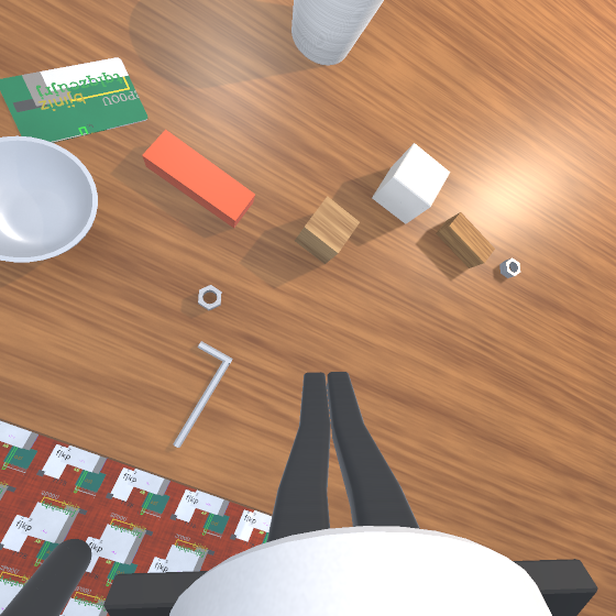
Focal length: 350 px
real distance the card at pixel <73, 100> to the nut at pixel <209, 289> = 17.3 cm.
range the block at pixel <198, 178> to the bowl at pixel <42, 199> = 10.6 cm.
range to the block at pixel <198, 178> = 25.8 cm.
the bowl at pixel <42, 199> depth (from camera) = 23.9 cm.
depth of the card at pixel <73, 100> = 25.6 cm.
